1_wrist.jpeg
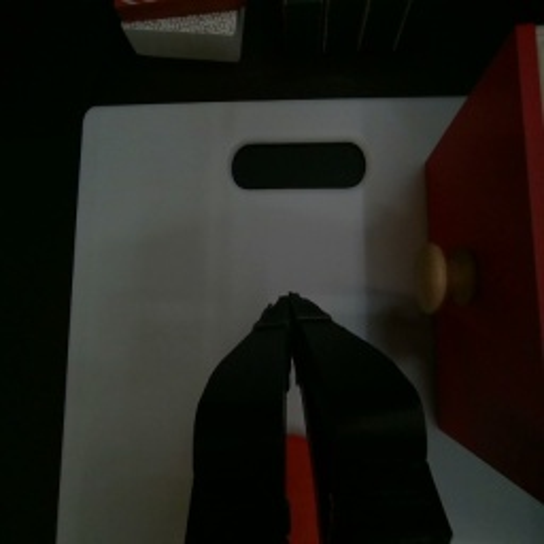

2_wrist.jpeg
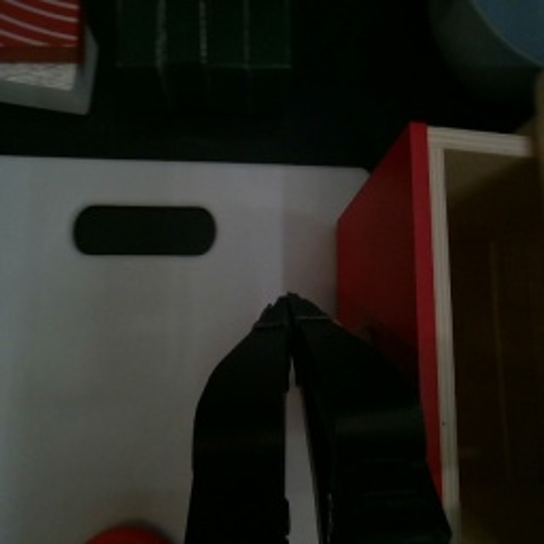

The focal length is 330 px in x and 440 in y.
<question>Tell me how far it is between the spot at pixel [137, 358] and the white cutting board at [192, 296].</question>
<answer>It comes to 1.5 inches.</answer>
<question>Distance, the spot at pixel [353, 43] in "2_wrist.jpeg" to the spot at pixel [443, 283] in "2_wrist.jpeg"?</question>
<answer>Roughly 6.1 inches.</answer>
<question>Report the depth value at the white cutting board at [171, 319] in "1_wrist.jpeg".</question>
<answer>About 7.6 inches.</answer>
